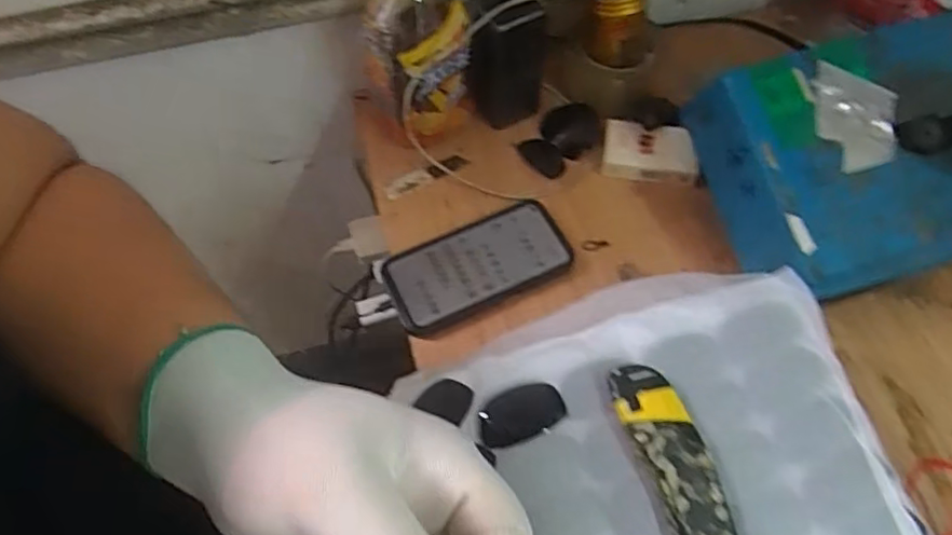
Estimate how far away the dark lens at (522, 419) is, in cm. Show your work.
Opposite edges: (479, 435), (563, 400)
Physical size across the view: about 5.6 cm
Size in the image = sqrt((563 - 479)^2 + (435 - 400)^2) = 91 px
Focal length: about 640 px
Depth = focal length * physical size / size in the image = 640 * 5.6 / 91 = 39.4 cm
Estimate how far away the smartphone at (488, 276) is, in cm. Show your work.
Opposite edges: (393, 304), (559, 228)
Physical size across the view: about 16.1 cm
Size in the image = sqrt((559 - 393)^2 + (304 - 228)^2) = 183 px
Depth = focal length * physical size / size in the image = 640 * 16.1 / 183 = 56.3 cm
